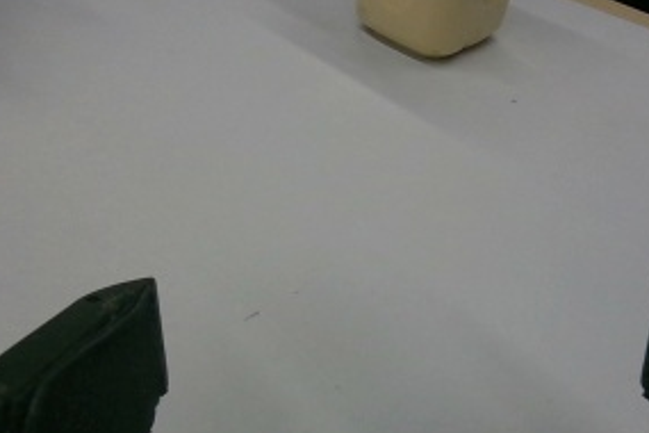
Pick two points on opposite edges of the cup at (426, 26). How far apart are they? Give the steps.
Real size ≈ 8.8 cm
Edge pixels: (365, 26), (499, 26)
Size in the image = 499 - 365 = 134 px
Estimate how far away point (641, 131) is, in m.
0.283
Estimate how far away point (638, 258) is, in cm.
21.7
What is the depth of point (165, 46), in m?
0.307
